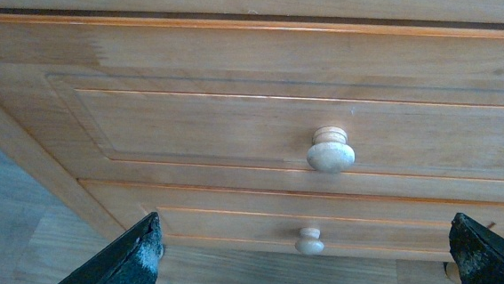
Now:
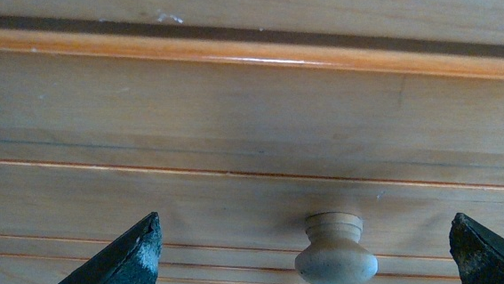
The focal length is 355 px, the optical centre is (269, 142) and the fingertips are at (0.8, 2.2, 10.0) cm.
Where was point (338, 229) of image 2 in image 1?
[331, 135]
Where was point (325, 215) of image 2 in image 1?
[323, 128]
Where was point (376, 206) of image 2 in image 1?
[353, 120]
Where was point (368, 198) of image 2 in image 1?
[347, 114]
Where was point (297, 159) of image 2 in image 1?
[305, 85]
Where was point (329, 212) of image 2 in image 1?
[325, 126]
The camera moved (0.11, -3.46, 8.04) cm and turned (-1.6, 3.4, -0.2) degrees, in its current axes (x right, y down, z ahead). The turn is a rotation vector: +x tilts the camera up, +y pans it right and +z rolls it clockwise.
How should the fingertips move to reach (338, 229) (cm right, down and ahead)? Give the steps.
Same point in image 1: (331, 135)
Lens distortion: small
Without the rotation = (331, 135) rotated by (1.6, -3.4, 0.2) degrees = (310, 125)
Shift in y = 125 - 229 = -104 px
Pixels from centre = 125 - 142 = -17 px
Depth = (focal length * move down - pixels from centre * move ahead) / shift = (355 * (-3.46) - (-17) * 8.04) / (-104) = (-1228.3 - (-136.68)) / (-104) = -1091.62 / (-104) = 10.5 cm
Right of the camera = (x - centre x) * depth / focal length = (338 - 269) * 10.5 / 355 = 2.0 cm
Down from the camera = (y - centre y) * depth / focal length = (229 - 142) * 10.5 / 355 = 2.6 cm
Offset = (right, down, depth) - fingertips = (2.0, 2.6, 10.5) - (0.8, 2.2, 10.0) = (1.2, 0.4, 0.5) cm
Between the fingers? yes
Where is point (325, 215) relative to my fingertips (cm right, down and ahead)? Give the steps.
Same point in image 1: (323, 128)
Lens distortion: small
Without the rotation = (323, 128) rotated by (1.6, -3.4, 0.2) degrees = (302, 118)
Shift in y = 118 - 215 = -97 px
Pixels from centre = 118 - 142 = -24 px
Depth = (focal length * move down - pixels from centre * move ahead) / shift = (355 * (-3.46) - (-24) * 8.04) / (-97) = (-1228.3 - (-192.96)) / (-97) = -1035.34 / (-97) = 10.7 cm
Right of the camera = (x - centre x) * depth / focal length = (325 - 269) * 10.7 / 355 = 1.7 cm
Down from the camera = (y - centre y) * depth / focal length = (215 - 142) * 10.7 / 355 = 2.2 cm
Offset = (right, down, depth) - fingertips = (1.7, 2.2, 10.7) - (0.8, 2.2, 10.0) = (0.9, 0.0, 0.7) cm
Between the fingers? maybe
